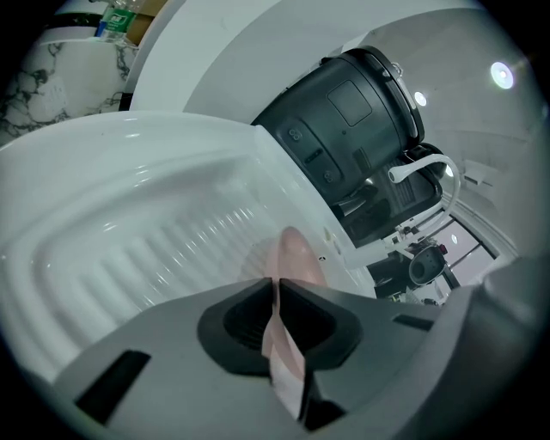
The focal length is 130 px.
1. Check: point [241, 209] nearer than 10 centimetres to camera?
No
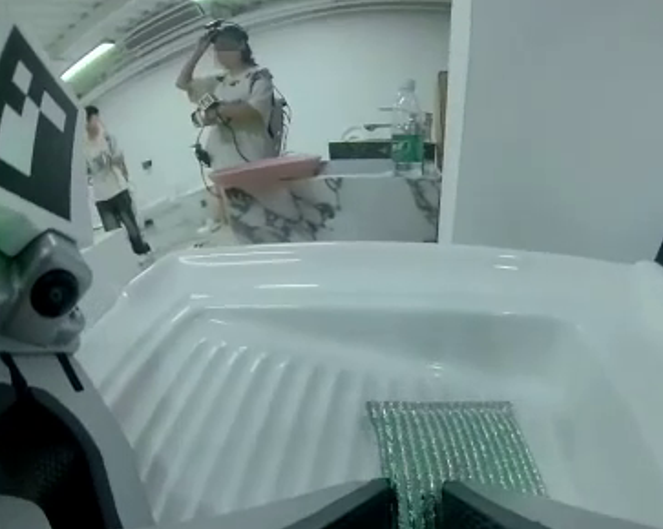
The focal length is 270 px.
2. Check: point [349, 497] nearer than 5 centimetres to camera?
No
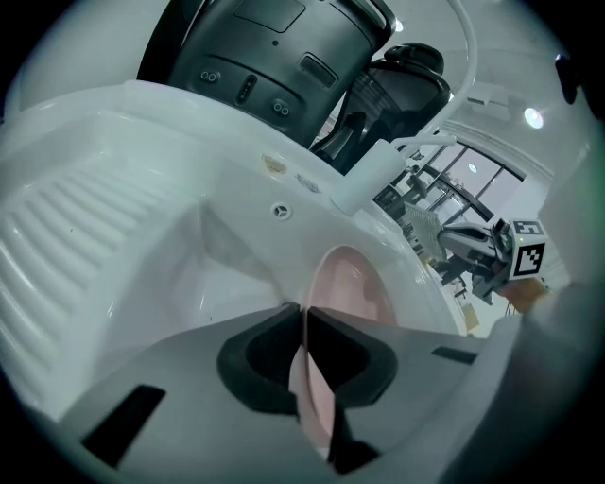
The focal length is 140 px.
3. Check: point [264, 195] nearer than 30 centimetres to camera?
Yes
